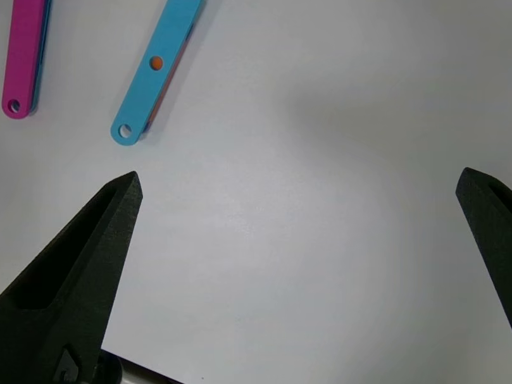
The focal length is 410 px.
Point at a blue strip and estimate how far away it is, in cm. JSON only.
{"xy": [181, 7], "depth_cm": 26.3}
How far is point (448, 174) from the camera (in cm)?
27.5
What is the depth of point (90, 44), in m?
0.286
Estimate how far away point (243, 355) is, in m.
0.315
